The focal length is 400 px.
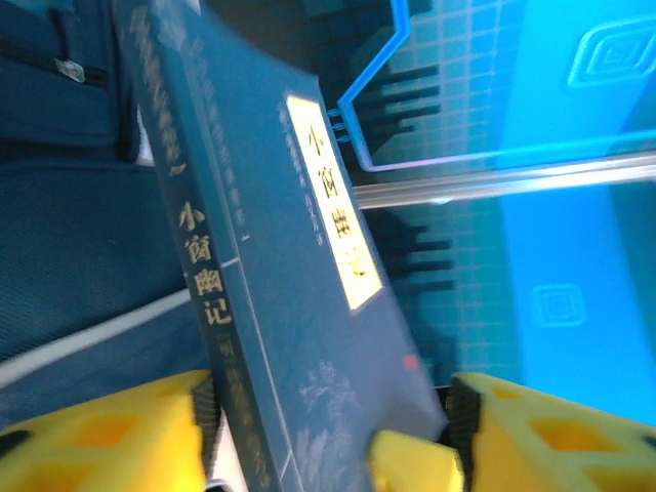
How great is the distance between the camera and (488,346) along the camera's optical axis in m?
0.731

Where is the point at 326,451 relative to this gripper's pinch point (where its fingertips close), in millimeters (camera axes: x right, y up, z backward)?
(-2, -27, -25)

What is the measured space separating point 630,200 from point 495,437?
0.864 m

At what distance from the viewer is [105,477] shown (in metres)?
0.053

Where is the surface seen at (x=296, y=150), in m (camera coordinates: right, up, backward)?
(-0.012, 0.036, -0.152)

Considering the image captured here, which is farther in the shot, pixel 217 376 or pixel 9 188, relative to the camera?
pixel 9 188

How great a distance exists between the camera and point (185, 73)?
10.0 cm

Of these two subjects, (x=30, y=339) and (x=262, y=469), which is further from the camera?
(x=30, y=339)

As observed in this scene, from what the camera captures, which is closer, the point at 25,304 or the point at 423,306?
the point at 25,304

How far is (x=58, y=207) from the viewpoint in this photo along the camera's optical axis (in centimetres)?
21.5

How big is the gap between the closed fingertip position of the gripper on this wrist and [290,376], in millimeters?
21

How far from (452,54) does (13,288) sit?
566 millimetres

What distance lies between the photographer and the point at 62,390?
8.36 inches

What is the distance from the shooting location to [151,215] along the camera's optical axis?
0.288m

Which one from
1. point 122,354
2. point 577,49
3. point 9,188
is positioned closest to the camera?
point 9,188

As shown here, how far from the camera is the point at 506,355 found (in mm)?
716

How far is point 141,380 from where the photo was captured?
267 mm

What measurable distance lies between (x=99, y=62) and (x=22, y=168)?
0.097 m

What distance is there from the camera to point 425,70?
582 millimetres

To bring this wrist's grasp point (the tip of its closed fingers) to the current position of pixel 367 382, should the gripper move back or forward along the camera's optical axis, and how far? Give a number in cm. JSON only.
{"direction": "forward", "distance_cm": 6.2}

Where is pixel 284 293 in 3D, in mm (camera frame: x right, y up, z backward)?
(-13, -14, -118)

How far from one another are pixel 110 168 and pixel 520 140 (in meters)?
0.698

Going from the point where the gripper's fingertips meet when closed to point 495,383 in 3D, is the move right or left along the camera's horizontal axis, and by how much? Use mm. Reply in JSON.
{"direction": "right", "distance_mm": 34}

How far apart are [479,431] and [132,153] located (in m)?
0.279

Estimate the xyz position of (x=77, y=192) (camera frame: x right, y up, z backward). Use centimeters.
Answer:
(-14.4, 3.1, -22.7)

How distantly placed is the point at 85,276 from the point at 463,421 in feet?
0.732

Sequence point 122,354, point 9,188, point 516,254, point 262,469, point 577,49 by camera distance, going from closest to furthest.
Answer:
point 262,469, point 9,188, point 122,354, point 577,49, point 516,254
